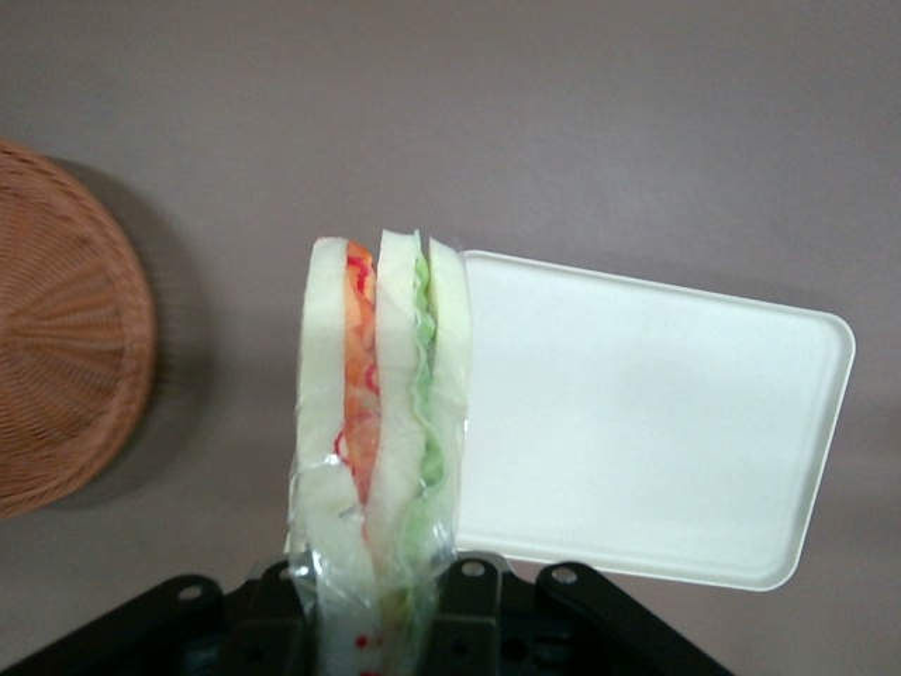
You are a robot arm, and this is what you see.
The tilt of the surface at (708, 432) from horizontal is 0 deg.
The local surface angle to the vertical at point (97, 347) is 89 deg.
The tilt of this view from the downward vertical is 7 deg.
